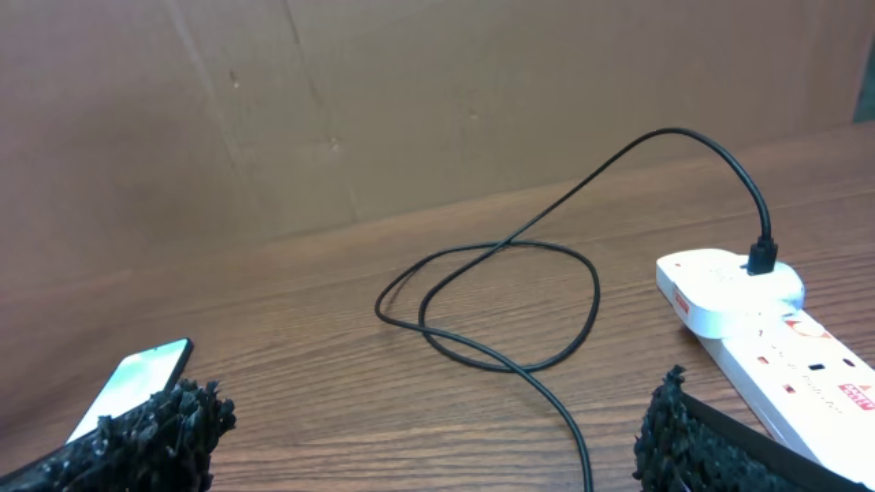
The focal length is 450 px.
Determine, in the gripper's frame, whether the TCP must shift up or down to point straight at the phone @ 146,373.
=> Down.
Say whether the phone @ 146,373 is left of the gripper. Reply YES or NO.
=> YES.
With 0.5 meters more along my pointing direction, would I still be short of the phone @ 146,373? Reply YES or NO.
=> NO.
